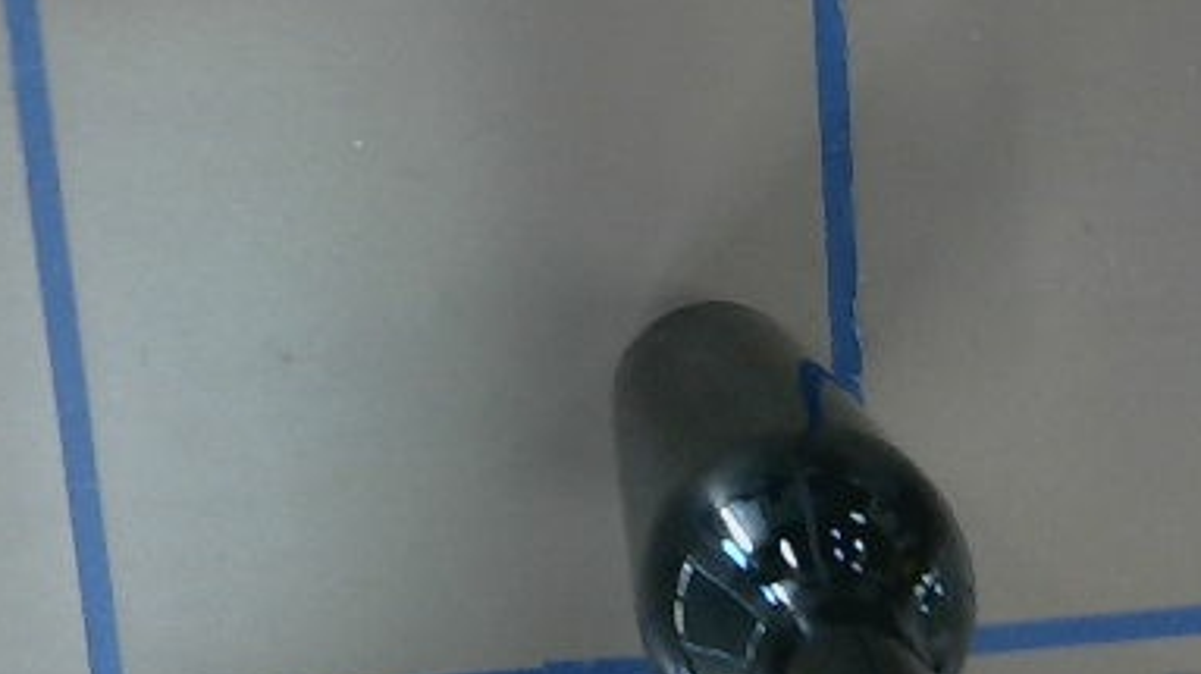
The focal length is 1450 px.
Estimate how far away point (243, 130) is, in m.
0.436
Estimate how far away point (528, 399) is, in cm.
45.2
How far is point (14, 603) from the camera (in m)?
0.453
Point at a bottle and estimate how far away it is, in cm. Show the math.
Location: (804, 575)
Opposite edges: (653, 661), (970, 597)
Size in pixels = sqrt((970 - 653)**2 + (661 - 597)**2) = 323 px
True size ~ 6.7 cm
Depth = focal length * true size / size in pixels = 1450 * 6.7 / 323 = 30.1 cm
